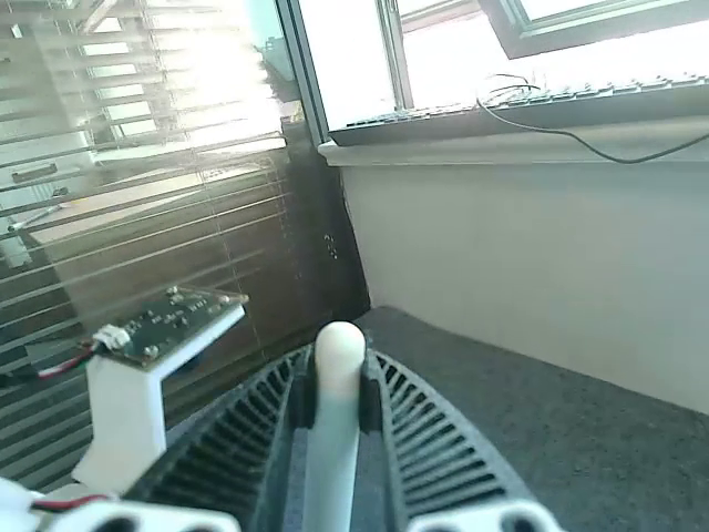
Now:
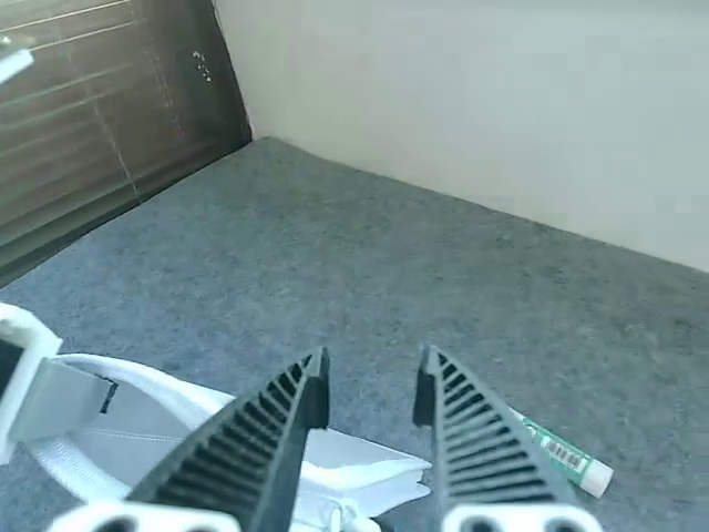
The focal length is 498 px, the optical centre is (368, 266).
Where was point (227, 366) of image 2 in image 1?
out of view
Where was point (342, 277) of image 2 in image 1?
hidden
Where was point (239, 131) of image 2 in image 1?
[359, 301]
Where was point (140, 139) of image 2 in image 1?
[271, 311]
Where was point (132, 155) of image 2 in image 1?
[263, 326]
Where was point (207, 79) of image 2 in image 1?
[334, 257]
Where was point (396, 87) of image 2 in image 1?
[514, 265]
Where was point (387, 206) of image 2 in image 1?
[509, 383]
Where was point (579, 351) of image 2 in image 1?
out of view
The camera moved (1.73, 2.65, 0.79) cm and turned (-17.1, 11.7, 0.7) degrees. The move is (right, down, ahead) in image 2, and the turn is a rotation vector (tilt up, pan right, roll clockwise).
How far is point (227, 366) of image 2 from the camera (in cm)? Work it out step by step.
In image 1: out of view, so can't triangulate
Depth by eye ≈ 43.1 cm
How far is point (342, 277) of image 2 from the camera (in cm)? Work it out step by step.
In image 1: hidden, so can't triangulate
Depth by eye ≈ 50.1 cm
